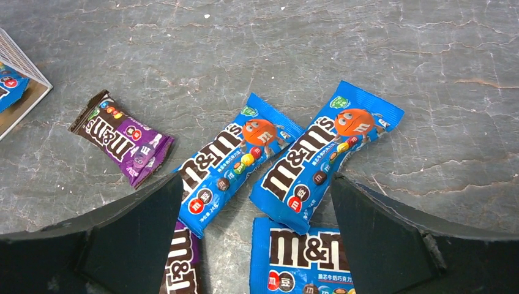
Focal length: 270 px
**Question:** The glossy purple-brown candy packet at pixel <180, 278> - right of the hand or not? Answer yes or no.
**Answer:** no

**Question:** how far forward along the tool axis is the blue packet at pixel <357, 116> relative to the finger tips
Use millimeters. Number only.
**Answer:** 80

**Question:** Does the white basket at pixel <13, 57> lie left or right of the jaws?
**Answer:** left

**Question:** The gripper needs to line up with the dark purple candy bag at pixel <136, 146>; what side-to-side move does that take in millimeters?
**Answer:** left: 122

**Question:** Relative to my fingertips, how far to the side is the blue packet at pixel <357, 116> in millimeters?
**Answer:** right: 85

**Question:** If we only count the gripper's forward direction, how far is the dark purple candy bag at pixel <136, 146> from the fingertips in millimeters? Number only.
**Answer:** 88

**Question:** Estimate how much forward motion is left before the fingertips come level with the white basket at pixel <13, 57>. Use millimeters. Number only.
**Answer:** 218

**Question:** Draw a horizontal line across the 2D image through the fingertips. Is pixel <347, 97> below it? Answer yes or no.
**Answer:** no

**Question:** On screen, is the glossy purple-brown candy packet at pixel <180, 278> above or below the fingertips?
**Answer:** below

